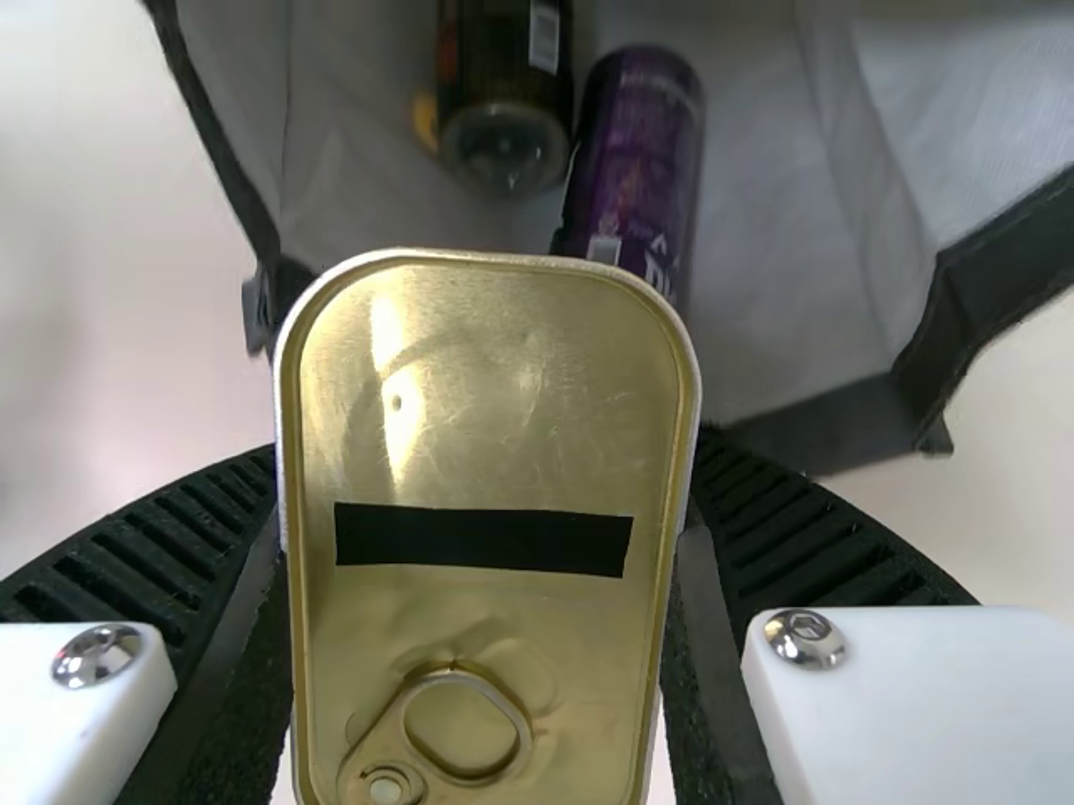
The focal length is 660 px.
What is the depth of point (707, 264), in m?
0.304
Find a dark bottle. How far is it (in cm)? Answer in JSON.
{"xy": [505, 99], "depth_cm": 27.7}
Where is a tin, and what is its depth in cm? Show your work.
Location: (487, 386)
Opposite edges: (282, 526), (680, 526)
Size in the image = 680 - 282 = 398 px
Actual size ≈ 5.5 cm
Depth = focal length · actual size / size in the image = 660 · 5.5 / 398 = 9.1 cm
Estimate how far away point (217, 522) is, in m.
0.092
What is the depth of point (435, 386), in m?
0.090
